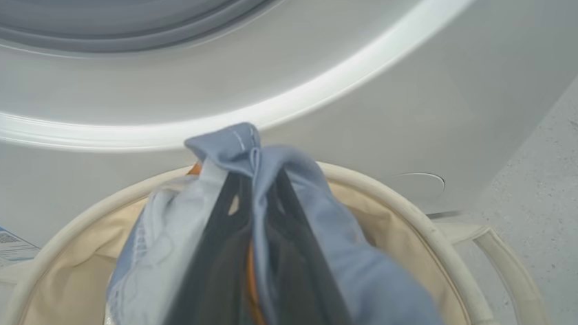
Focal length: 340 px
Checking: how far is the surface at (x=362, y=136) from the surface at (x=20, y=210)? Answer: 33 cm
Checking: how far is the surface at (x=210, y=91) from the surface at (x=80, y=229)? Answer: 15 cm
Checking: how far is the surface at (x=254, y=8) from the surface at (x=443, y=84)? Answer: 14 cm
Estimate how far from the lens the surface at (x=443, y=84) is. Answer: 23 cm
